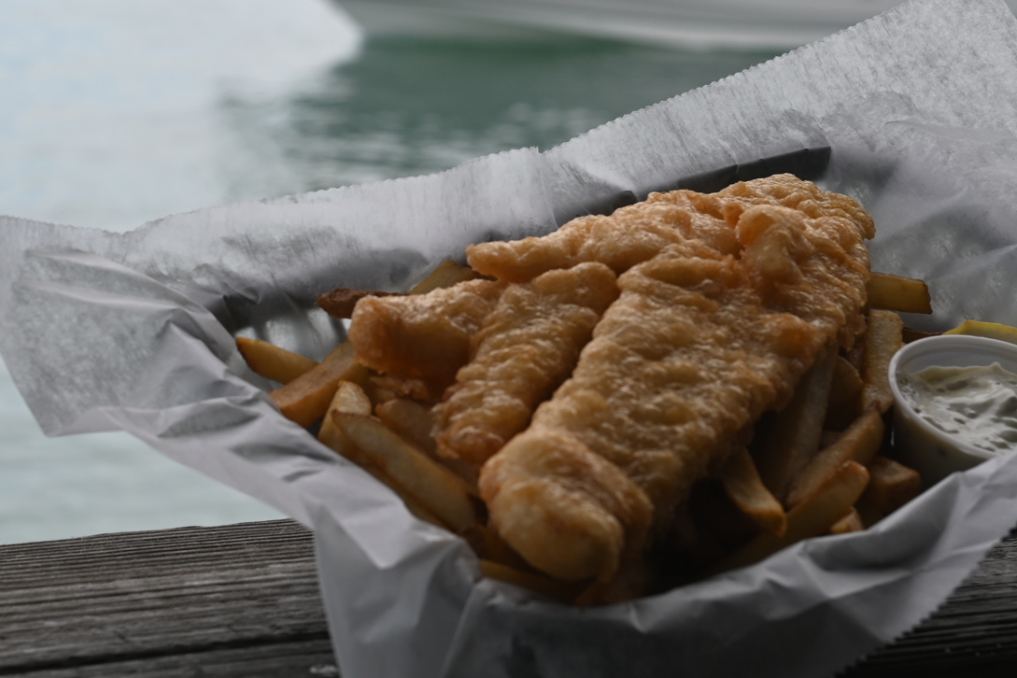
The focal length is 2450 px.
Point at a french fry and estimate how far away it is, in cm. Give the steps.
Location: (803, 518)
Opposite edges: (710, 572), (867, 475)
Size in the image = √((867 − 710)² + (572 − 475)²) = 185 px
Actual size ≈ 5.2 cm
Distance from the camera = focal length × actual size ÷ size in the image = 2450 × 5.2 ÷ 185 = 68.9 cm
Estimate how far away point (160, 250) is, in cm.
79.3
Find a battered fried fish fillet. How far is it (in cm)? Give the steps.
Location: (678, 367)
Opposite edges: (517, 550), (827, 195)
Size in the image = √((827 − 517)² + (550 − 195)²) = 471 px
Actual size ≈ 13.6 cm
Distance from the camera = focal length × actual size ÷ size in the image = 2450 × 13.6 ÷ 471 = 70.7 cm
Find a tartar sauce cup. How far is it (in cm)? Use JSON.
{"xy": [962, 354], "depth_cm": 78.8}
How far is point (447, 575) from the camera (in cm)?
61.8
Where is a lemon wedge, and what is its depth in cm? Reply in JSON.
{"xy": [1005, 335], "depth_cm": 78.5}
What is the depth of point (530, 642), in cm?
60.7
